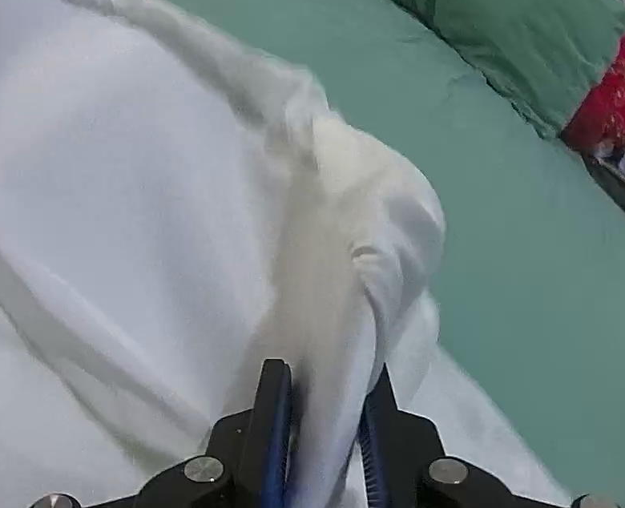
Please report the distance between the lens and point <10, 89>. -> Approximately 14.1 cm.
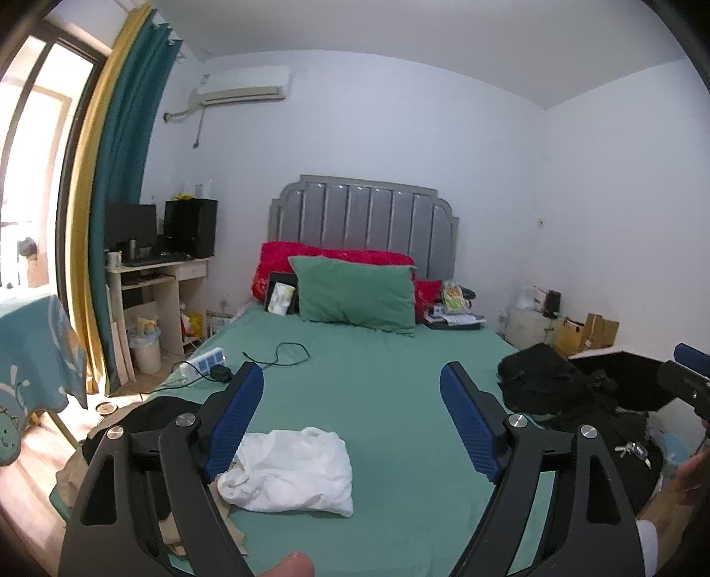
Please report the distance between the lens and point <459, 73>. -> Approximately 181.1 cm.
